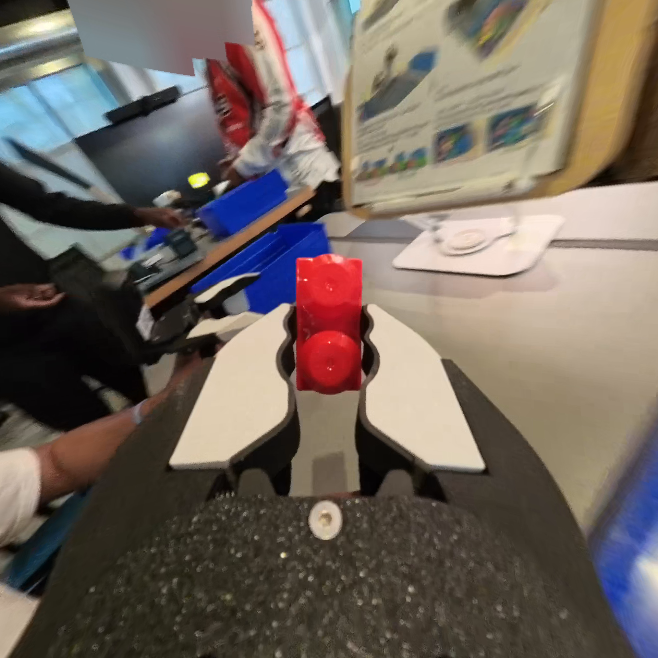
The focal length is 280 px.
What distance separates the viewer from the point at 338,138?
1721mm

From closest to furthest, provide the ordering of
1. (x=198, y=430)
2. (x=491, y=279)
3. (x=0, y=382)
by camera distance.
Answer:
(x=198, y=430) → (x=491, y=279) → (x=0, y=382)

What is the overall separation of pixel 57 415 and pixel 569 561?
4.223ft

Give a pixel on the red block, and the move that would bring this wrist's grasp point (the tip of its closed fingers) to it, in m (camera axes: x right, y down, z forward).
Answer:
(329, 320), offset (0.001, 0.006, -0.027)

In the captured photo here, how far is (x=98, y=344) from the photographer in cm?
96.0

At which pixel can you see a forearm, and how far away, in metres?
(82, 448), 0.426 metres

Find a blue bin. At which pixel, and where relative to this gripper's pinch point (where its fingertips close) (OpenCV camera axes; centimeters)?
(284,259), offset (-8.7, -12.8, 40.6)

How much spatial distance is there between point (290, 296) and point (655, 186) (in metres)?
0.602

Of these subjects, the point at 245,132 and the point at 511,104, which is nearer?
the point at 511,104

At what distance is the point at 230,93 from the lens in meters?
1.013

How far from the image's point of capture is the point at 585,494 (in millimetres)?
197

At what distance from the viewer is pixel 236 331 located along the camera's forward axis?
31.7 cm

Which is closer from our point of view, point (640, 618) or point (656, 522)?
point (640, 618)

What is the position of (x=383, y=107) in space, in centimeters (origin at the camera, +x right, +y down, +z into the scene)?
(7.8, -32.0, 39.8)

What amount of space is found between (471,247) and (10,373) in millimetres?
1238

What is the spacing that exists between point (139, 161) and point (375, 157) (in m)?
3.934

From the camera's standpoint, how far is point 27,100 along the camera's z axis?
3.311m

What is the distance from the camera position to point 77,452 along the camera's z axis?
16.70 inches

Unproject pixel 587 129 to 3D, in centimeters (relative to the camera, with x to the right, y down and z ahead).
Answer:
(24.5, -18.9, 26.2)

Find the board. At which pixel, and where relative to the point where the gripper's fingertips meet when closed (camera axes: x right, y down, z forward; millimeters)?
(463,107), offset (160, -254, 184)

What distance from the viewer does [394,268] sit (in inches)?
21.01
